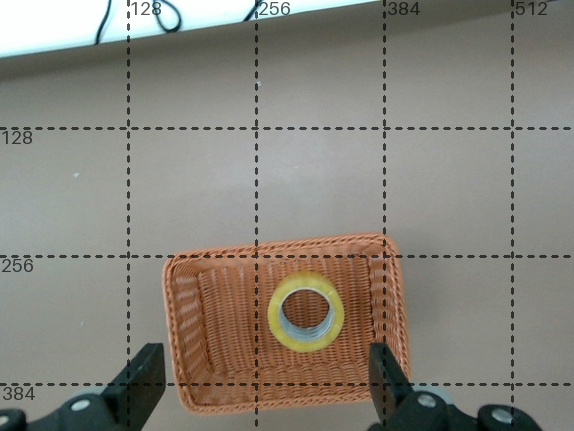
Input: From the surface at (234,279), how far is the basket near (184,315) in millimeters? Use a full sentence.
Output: A string stretched from the surface at (234,279) to the basket near (184,315) would measure 92 millimetres.
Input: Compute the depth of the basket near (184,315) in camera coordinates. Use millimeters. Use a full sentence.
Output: The image puts the basket near (184,315) at a depth of 526 millimetres.
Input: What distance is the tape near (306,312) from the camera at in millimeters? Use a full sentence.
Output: The estimated depth of the tape near (306,312) from the camera is 560 millimetres.
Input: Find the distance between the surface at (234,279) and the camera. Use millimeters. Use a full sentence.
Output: The scene depth at the surface at (234,279) is 558 millimetres.
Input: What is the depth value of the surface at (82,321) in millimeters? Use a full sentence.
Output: The image puts the surface at (82,321) at a depth of 568 millimetres.
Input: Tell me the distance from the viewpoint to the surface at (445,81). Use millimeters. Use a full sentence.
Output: Measured from the camera, the surface at (445,81) is 549 millimetres away.
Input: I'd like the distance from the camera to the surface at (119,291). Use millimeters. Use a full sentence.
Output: The surface at (119,291) has a depth from the camera of 565 millimetres.
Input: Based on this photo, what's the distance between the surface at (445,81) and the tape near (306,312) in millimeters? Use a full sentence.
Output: Measured in 3D, the distance from the surface at (445,81) to the tape near (306,312) is 430 millimetres.
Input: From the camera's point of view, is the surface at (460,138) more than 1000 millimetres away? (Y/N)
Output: N
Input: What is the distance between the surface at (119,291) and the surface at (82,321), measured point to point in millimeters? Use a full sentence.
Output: In the real scene, the surface at (119,291) and the surface at (82,321) are separated by 82 millimetres, point to point.
